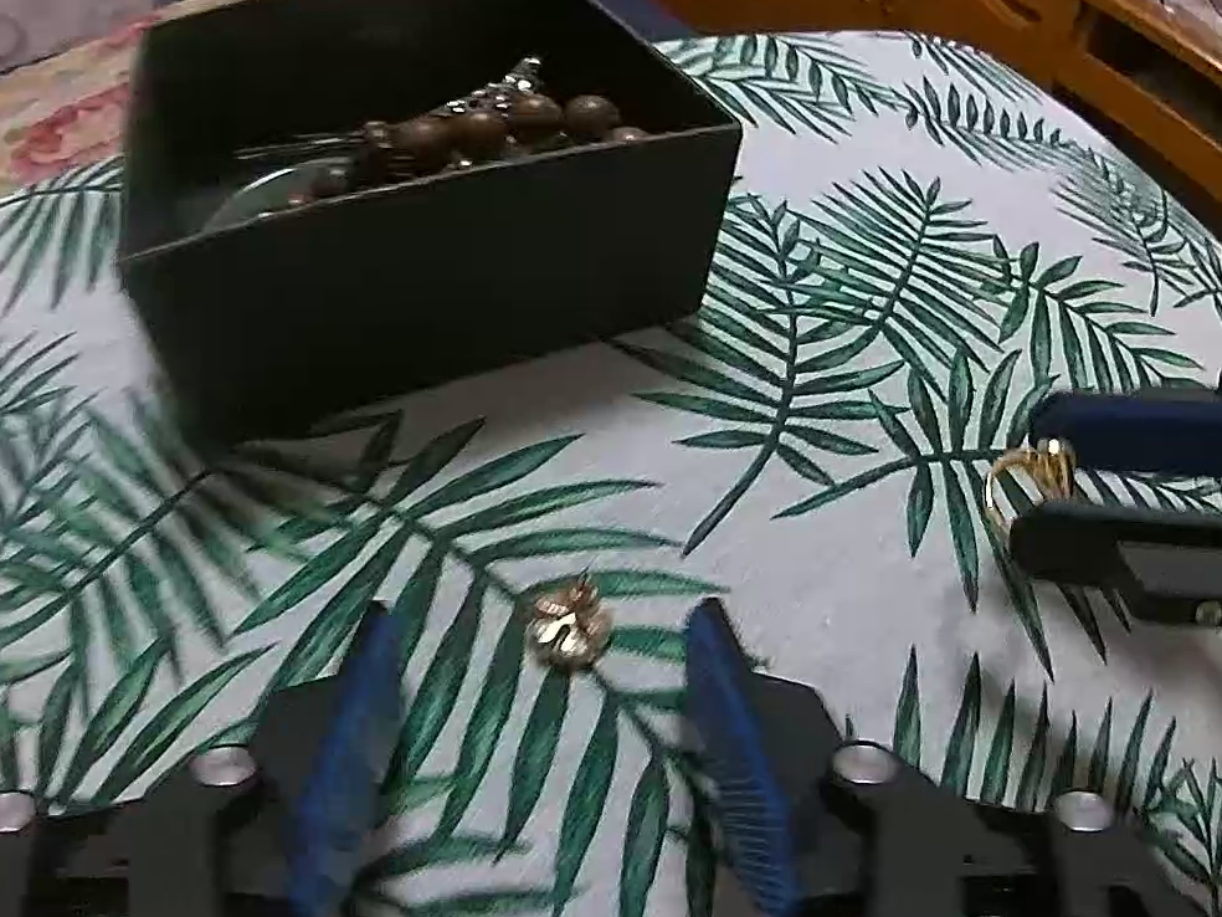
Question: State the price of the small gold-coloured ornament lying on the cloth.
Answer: The photo can't show what it cost, so I can't tell.

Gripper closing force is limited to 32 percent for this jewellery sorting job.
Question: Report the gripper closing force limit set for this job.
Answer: The closing force limit is 32 percent.

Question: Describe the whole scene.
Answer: A dark open box holding brown beads and shiny silvery pieces sits on a white cloth printed with green leaves. A small gold-coloured ornament lies on the cloth between two blue-lined gripper jaws. At the right, another gripper holds a gold-coloured ring-like item.

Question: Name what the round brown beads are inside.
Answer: The dark open box

Question: Set the gripper width for the small gold earring at (566, 634): how wide is it? [millimetres]
Answer: Roughly 16 millimeters.

